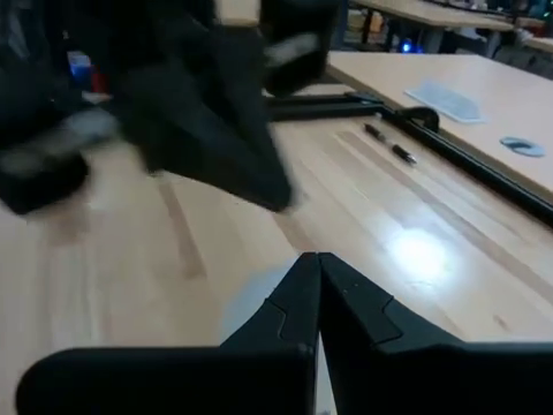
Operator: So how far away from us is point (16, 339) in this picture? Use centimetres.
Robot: 27.5 centimetres
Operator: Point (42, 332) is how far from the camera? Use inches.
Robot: 11.1 inches
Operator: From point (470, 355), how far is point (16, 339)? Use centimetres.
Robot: 32.6 centimetres
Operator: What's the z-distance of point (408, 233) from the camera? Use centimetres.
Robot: 41.7 centimetres
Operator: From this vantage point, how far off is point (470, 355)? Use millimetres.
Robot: 35 millimetres
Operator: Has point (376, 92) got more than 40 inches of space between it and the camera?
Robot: no
